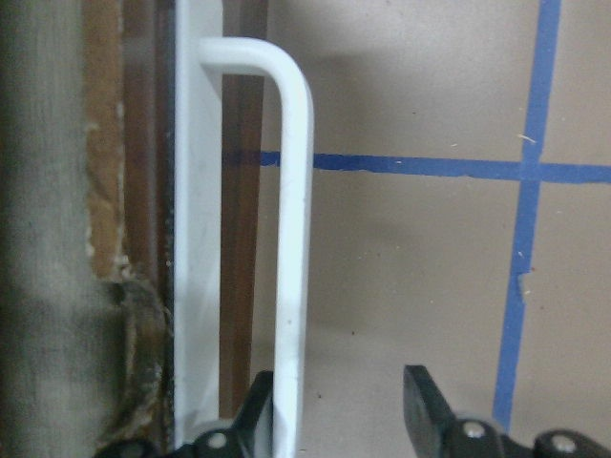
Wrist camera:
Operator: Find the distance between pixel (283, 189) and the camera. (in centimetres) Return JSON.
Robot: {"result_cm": 13.0}
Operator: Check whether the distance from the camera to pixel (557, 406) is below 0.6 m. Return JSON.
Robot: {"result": true}
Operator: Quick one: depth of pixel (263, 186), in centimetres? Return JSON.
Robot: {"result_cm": 28.8}
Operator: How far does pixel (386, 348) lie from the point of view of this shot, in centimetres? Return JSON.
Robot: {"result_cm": 27.2}
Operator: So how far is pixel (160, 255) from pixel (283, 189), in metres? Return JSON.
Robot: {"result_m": 0.039}
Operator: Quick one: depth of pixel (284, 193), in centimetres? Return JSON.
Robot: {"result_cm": 13.0}
